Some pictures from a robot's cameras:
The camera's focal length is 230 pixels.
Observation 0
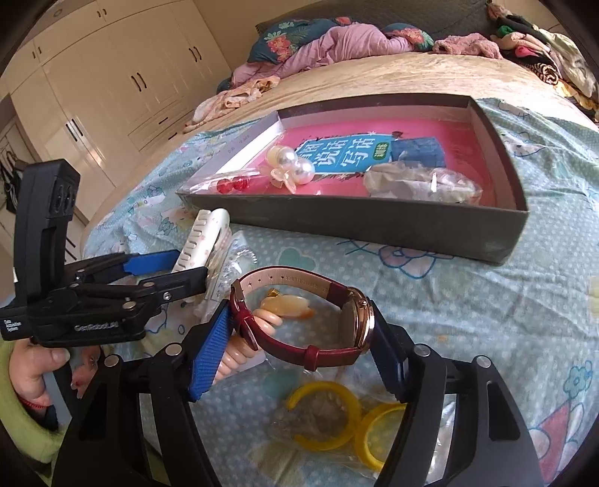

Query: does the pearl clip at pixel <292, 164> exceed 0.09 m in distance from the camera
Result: Yes
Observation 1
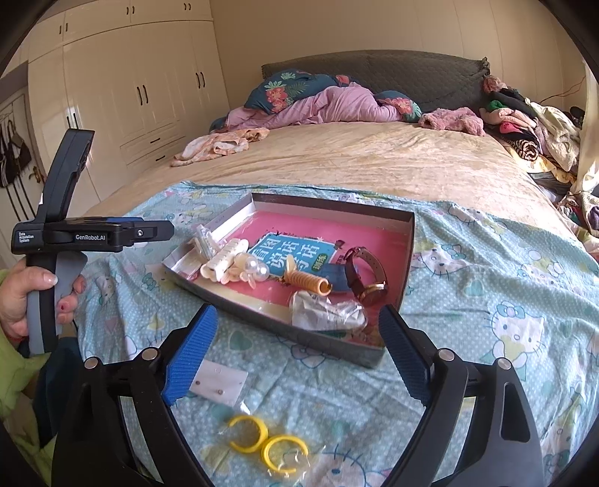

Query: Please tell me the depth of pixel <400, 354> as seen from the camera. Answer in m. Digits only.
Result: 0.084
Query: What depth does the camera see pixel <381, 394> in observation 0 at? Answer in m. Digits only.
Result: 0.088
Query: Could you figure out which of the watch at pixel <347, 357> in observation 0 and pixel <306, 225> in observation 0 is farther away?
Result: pixel <306, 225> in observation 0
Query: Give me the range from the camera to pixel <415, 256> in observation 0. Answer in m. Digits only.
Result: 0.120
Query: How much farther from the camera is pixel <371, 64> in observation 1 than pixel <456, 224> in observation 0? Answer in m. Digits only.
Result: 1.319
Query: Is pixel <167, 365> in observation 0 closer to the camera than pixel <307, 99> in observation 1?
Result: Yes
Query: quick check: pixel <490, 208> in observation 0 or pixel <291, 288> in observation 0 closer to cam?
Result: pixel <490, 208> in observation 0
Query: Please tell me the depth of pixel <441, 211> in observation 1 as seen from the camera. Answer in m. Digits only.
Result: 0.358
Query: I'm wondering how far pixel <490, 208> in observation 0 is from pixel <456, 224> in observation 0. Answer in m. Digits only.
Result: 0.021
